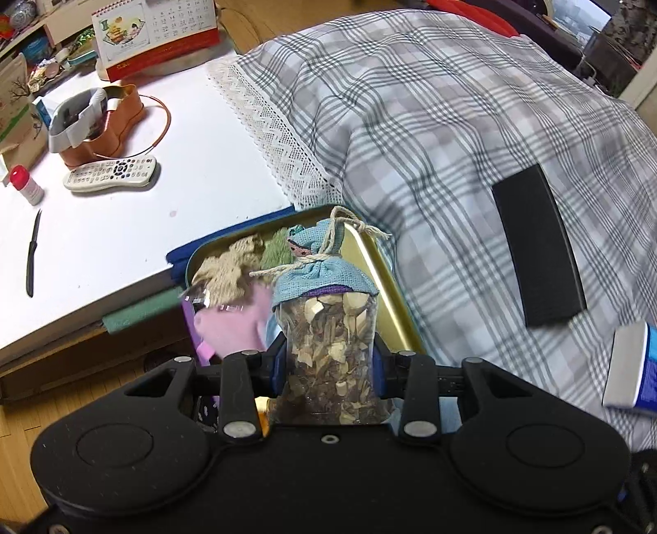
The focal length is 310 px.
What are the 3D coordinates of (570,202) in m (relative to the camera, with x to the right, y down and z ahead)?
(0.326, -0.089, 0.318)

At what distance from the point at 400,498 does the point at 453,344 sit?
262 mm

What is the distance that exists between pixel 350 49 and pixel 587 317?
0.497 metres

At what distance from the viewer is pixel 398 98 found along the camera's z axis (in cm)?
34.4

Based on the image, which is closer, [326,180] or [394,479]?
[394,479]

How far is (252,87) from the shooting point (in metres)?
0.444

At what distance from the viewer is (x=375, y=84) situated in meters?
0.345

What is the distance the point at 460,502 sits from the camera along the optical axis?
0.037m

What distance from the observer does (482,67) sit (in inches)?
14.73

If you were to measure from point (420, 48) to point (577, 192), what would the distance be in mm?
333

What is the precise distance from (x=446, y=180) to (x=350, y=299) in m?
0.244

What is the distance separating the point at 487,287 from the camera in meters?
0.264

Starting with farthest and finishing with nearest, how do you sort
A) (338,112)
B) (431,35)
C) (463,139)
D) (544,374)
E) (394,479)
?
1. (431,35)
2. (338,112)
3. (463,139)
4. (544,374)
5. (394,479)

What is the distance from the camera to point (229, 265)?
0.268 metres

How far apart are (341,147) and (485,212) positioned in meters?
0.176

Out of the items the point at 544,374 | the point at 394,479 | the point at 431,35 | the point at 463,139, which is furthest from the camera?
the point at 431,35

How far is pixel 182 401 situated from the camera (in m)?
0.070

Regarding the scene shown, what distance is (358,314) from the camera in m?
0.119

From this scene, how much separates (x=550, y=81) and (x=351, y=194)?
0.504m

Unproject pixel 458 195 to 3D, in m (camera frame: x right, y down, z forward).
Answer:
(0.131, -0.075, 0.291)

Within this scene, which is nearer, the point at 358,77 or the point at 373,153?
the point at 373,153

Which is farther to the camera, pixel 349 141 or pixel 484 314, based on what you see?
pixel 349 141

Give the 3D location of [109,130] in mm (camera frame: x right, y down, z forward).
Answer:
(-336, -207, 338)
